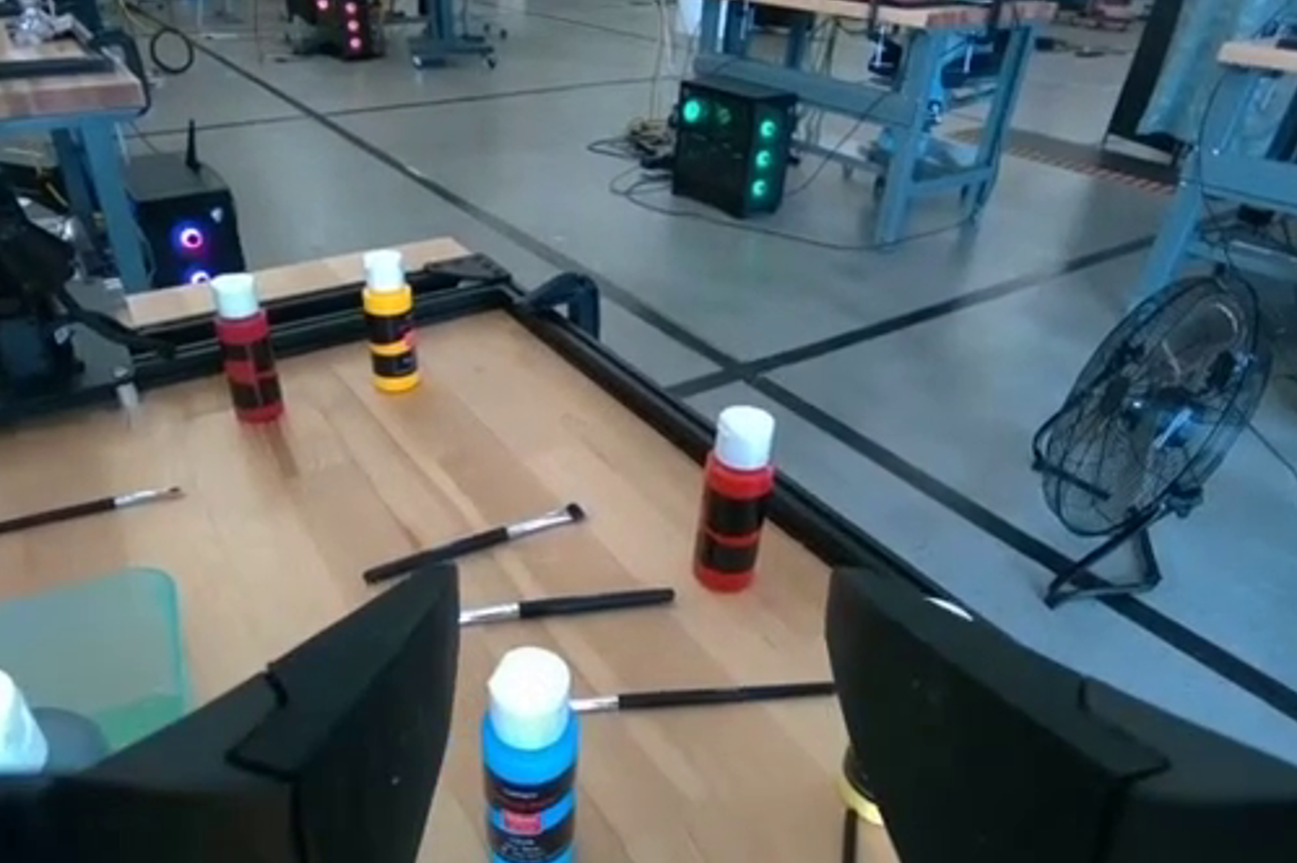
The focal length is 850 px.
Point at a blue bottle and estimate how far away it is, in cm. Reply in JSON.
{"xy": [528, 729], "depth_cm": 27.2}
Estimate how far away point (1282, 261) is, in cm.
248.9
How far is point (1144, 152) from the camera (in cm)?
446.4
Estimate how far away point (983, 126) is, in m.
3.77
